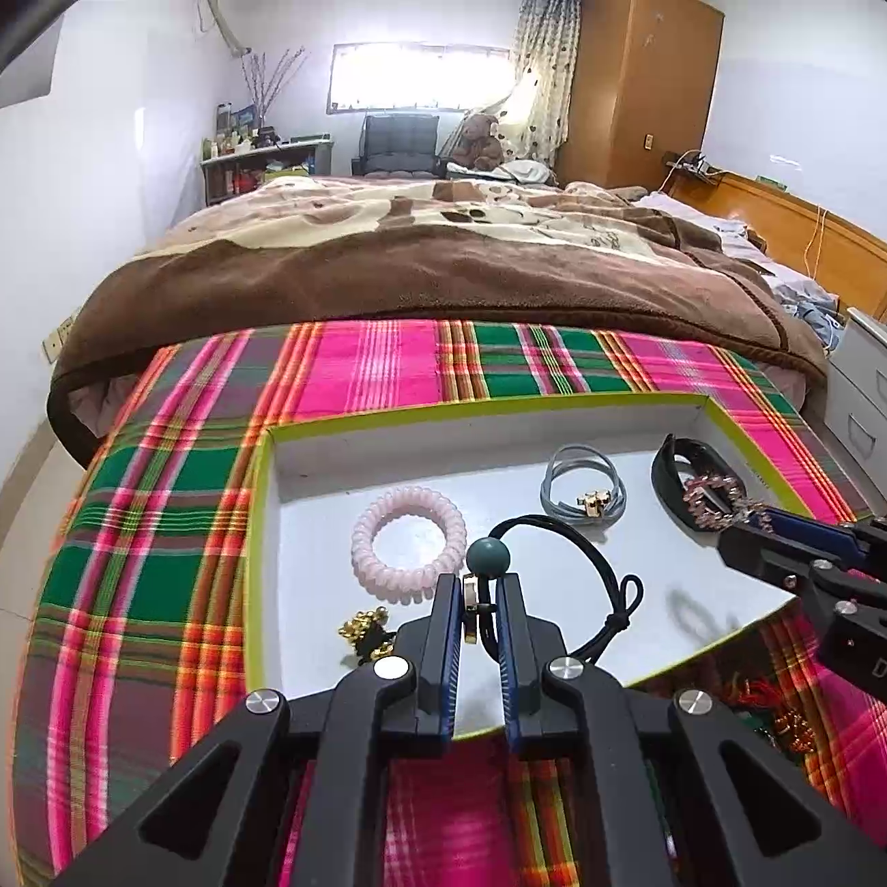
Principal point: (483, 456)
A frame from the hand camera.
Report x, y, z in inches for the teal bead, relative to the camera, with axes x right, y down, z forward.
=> (0.1, 0.9, 4.7)
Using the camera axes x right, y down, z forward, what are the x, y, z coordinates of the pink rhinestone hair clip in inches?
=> (4.0, 0.3, 6.4)
